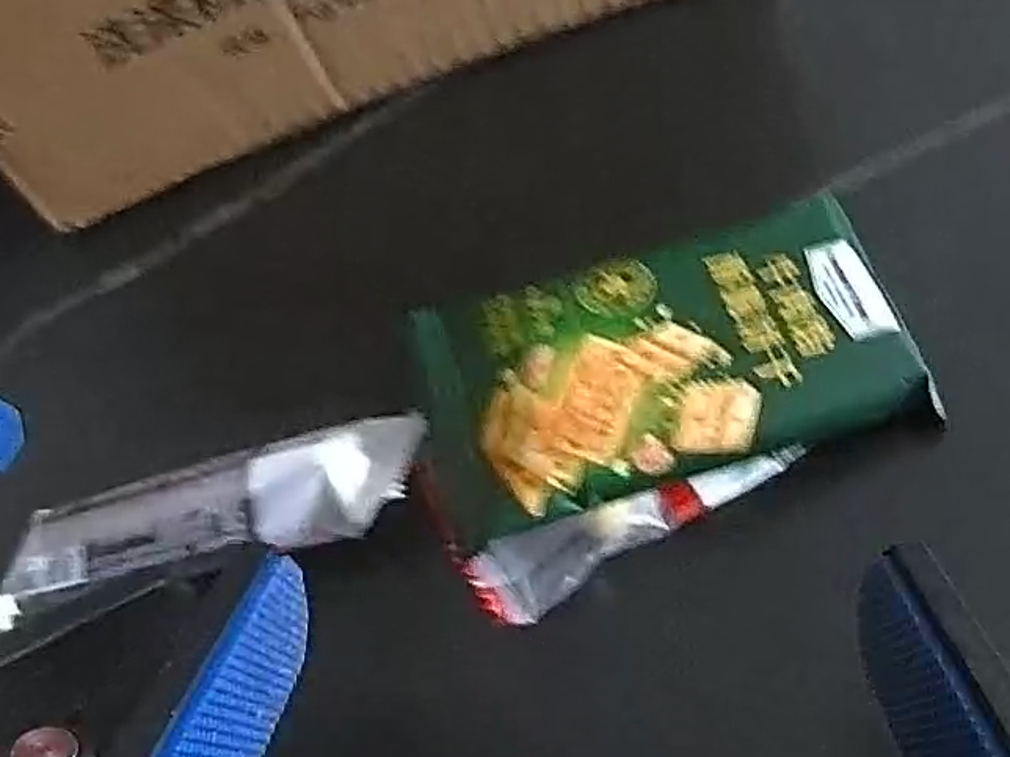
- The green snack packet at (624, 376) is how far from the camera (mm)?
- 163 mm
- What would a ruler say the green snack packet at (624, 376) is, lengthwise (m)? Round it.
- 0.09 m
